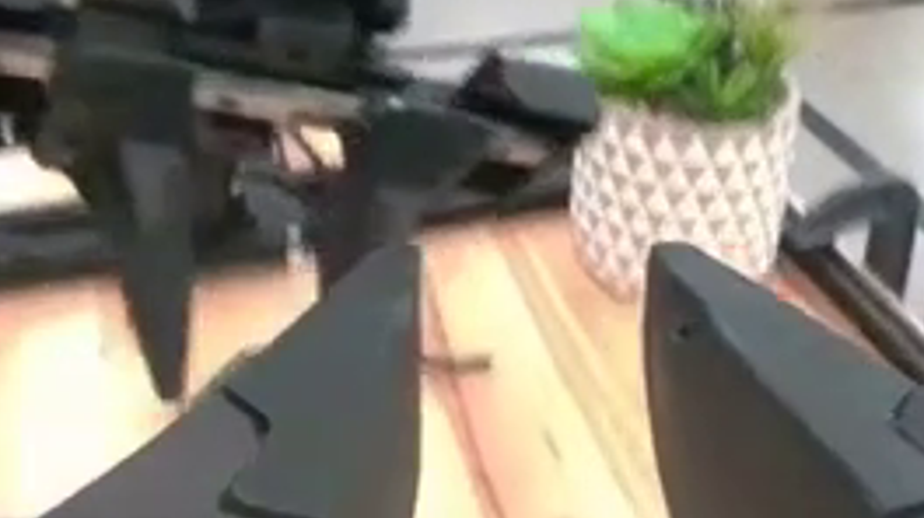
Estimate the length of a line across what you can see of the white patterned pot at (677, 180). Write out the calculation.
Real size ≈ 12.9 cm
Opposite edges: (571, 203), (788, 194)
Size in pixels = √((788 - 571)² + (203 - 194)²) = 217 px
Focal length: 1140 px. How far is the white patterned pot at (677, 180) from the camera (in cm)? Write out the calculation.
Depth = focal length · real size / size in pixels = 1140 · 12.9 / 217 = 67.8 cm
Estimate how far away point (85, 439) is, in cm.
59.5
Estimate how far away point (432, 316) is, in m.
0.685
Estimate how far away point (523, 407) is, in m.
0.612
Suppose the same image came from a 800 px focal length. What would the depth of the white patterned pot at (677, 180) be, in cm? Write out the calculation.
Depth = focal length · real size / size in pixels = 800 · 12.9 / 217 = 47.6 cm
